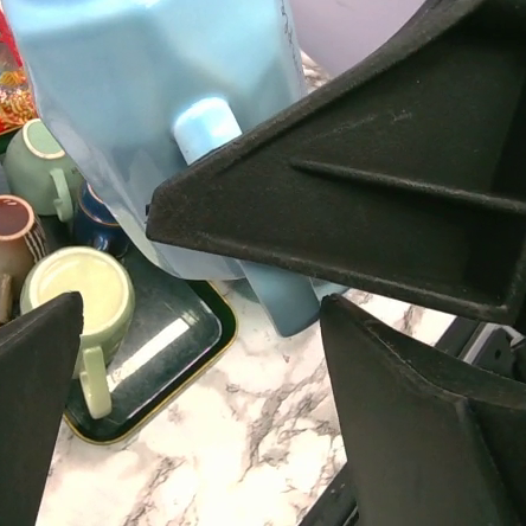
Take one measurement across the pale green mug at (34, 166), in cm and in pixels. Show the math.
Actual span ≈ 9.2 cm
Edge pixels: (12, 138), (73, 216)
Apparent span = √((73 − 12)² + (216 − 138)²) = 99 px
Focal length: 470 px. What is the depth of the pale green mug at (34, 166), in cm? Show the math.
Depth = focal length × actual span ÷ apparent span = 470 × 9.2 ÷ 99 = 43.7 cm
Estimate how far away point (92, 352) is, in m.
0.34
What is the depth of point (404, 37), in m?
0.09
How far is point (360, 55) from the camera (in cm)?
75.2
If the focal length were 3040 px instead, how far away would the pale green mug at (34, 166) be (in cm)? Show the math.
Depth = focal length × actual span ÷ apparent span = 3040 × 9.2 ÷ 99 = 282.5 cm
